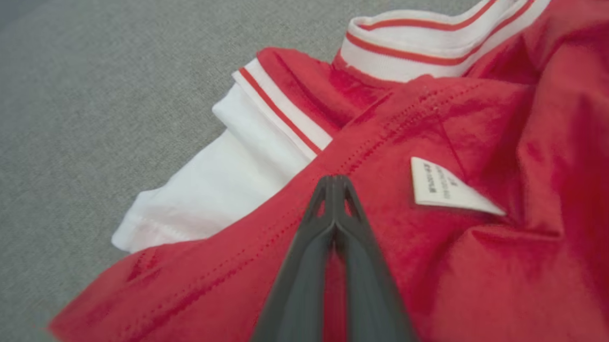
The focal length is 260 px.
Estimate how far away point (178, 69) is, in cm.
14.7
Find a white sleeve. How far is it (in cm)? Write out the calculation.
Location: (242, 168)
Opposite edges: (158, 244), (272, 123)
Size in the image = sqrt((272 - 158)^2 + (244 - 123)^2) = 166 px
Physical size: about 7.1 cm
Depth = focal length * physical size / size in the image = 260 * 7.1 / 166 = 11.1 cm
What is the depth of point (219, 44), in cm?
15.3
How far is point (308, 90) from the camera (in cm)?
12.3
